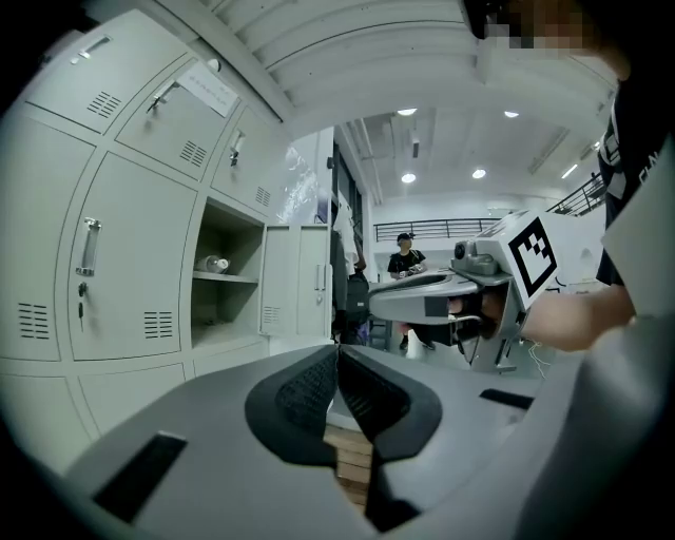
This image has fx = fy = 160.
Q: From the camera, how far is point (264, 334)?
[a] 56 cm
[b] 33 cm
A: a
Q: Depth estimate for point (401, 131), please.
[a] 343 cm
[b] 701 cm
[c] 490 cm
A: a
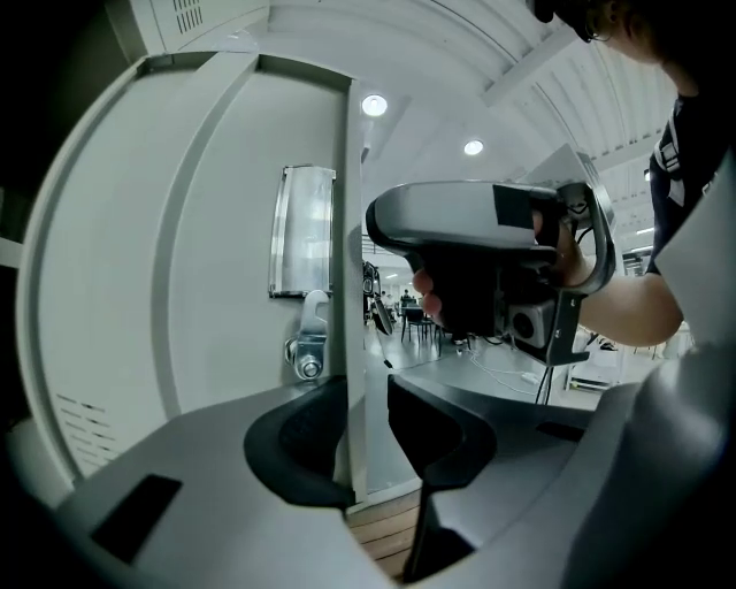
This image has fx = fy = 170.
Q: From the camera, how far is point (416, 190)?
[a] 55 cm
[b] 14 cm
[c] 7 cm
[d] 27 cm
A: c
Q: Depth estimate for point (441, 404), please.
[a] 6 cm
[b] 3 cm
A: a
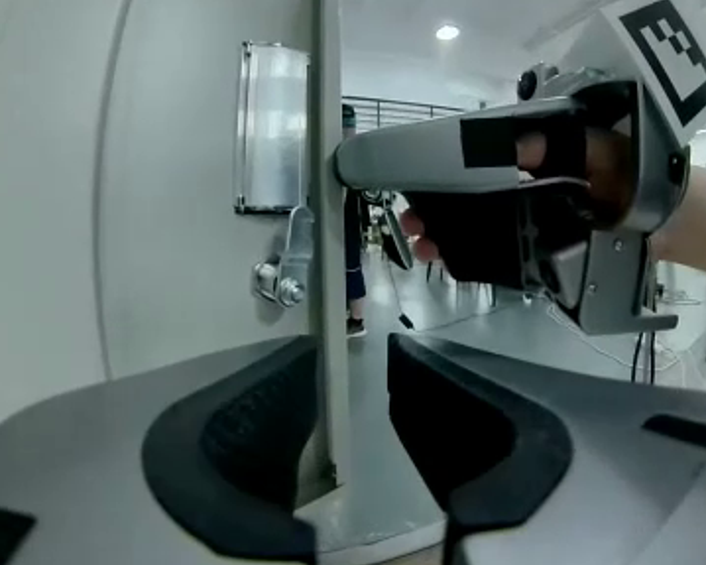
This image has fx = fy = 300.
Q: From the camera, how far is the latch plate seen at (270, 126)?
[a] 13 cm
[b] 3 cm
[c] 8 cm
[d] 5 cm
A: a
Q: Depth estimate for point (408, 81), please.
[a] 2596 cm
[b] 545 cm
[c] 1189 cm
[d] 250 cm
A: b
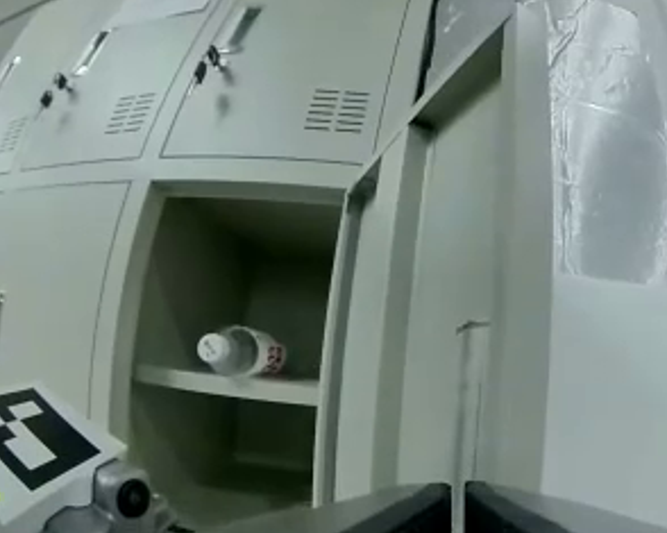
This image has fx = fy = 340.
Q: From the camera, how far is point (189, 280)?
[a] 20 cm
[b] 32 cm
[c] 52 cm
A: c
Q: Depth estimate for point (243, 368), please.
[a] 19 cm
[b] 41 cm
A: b
